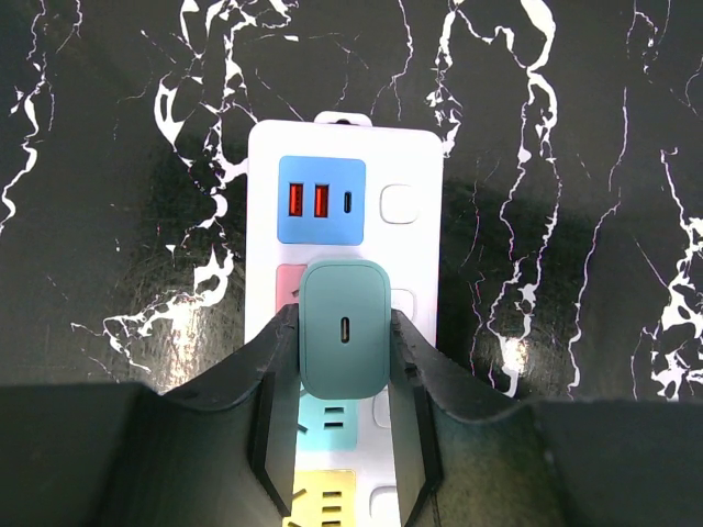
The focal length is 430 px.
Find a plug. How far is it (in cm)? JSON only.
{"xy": [344, 357], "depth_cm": 13.7}
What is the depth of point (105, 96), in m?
0.182
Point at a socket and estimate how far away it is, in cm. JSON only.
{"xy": [412, 258], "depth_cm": 17.4}
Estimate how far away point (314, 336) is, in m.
0.136
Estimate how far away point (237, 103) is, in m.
0.191
